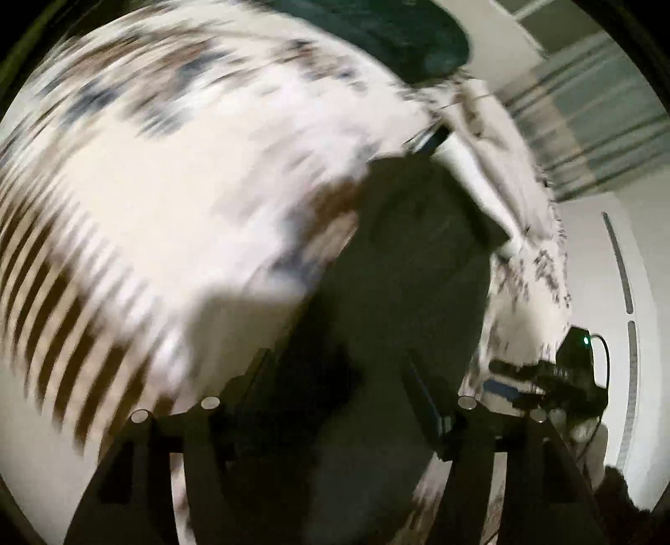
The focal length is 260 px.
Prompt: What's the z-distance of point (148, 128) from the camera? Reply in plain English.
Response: Close to 7.1 inches.

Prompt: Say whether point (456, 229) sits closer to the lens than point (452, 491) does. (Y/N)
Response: N

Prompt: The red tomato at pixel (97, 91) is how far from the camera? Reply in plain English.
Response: I can't see the red tomato here.

